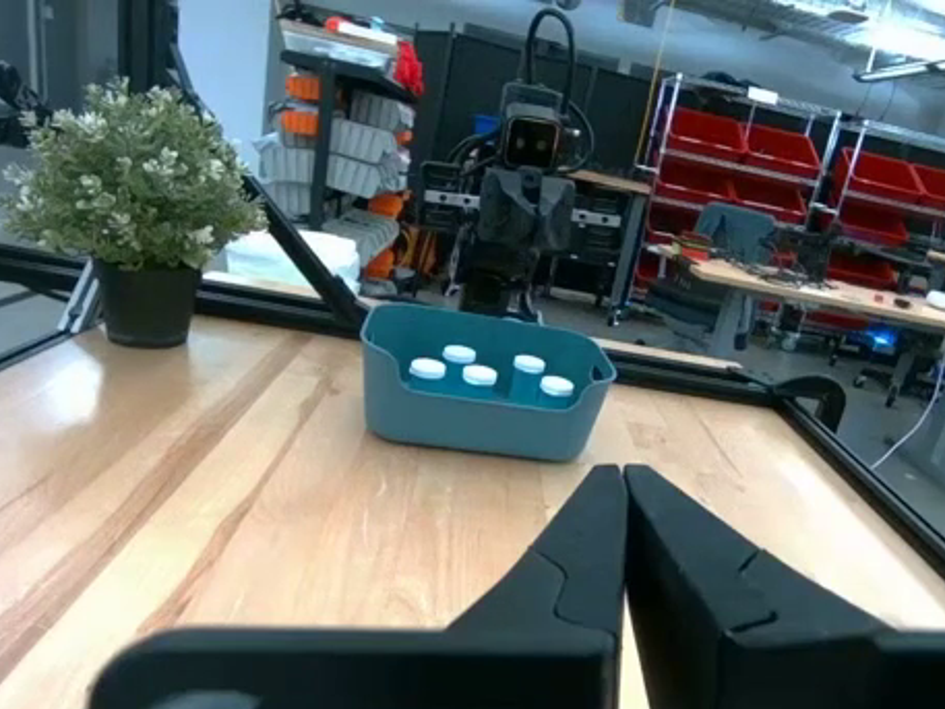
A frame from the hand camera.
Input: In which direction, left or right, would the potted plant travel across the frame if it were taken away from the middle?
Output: Left
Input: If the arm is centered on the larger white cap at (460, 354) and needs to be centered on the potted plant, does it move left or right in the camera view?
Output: Left
